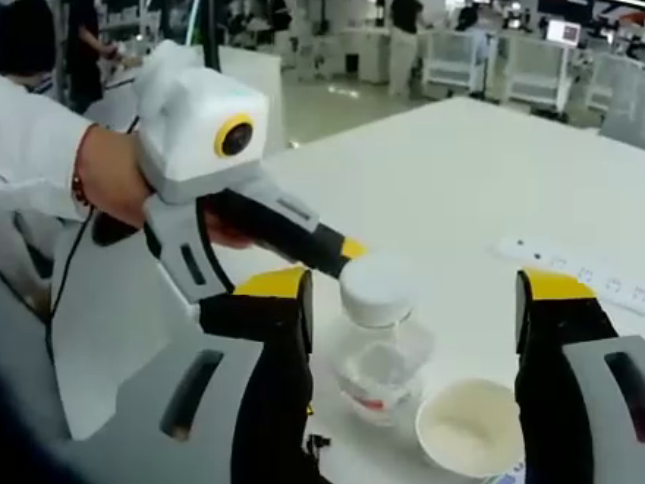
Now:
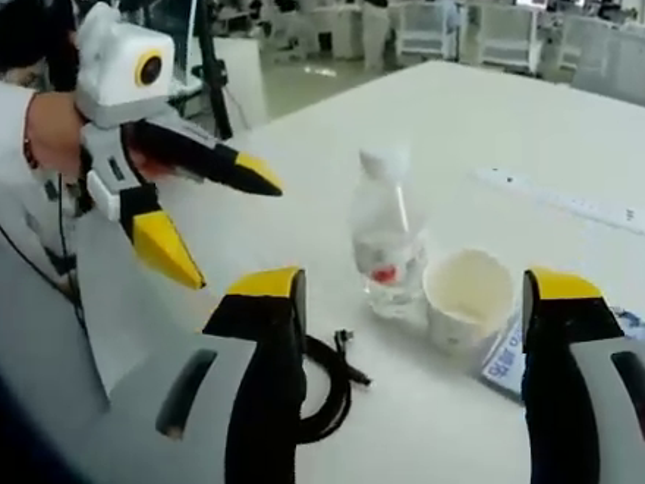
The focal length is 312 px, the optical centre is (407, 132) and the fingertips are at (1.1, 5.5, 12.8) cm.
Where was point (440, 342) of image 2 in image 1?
[430, 462]
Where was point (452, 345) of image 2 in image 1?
[443, 468]
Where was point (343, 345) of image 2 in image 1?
[317, 451]
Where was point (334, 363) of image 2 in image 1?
[306, 465]
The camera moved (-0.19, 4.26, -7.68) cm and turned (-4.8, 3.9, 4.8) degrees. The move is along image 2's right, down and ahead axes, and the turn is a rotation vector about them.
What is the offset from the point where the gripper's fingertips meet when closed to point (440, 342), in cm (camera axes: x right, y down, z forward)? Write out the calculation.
Same point in image 1: (430, 462)
Lens distortion: too large to triangulate
Estimated depth ≈ 21.4 cm
Right of the camera ≈ 2.7 cm
Down from the camera ≈ 17.5 cm
Offset = (right, down, depth) − fingertips = (2.7, 17.5, 21.4) − (1.1, 5.5, 12.8) = (1.6, 12.0, 8.6) cm
Would closing now pinch that exact spot? no
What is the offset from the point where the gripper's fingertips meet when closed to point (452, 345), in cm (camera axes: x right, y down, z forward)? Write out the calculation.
Same point in image 1: (443, 468)
Lens distortion: too large to triangulate
Estimated depth ≈ 20.7 cm
Right of the camera ≈ 3.6 cm
Down from the camera ≈ 17.3 cm
Offset = (right, down, depth) − fingertips = (3.6, 17.3, 20.7) − (1.1, 5.5, 12.8) = (2.5, 11.8, 7.9) cm
Would closing now pinch that exact spot? no
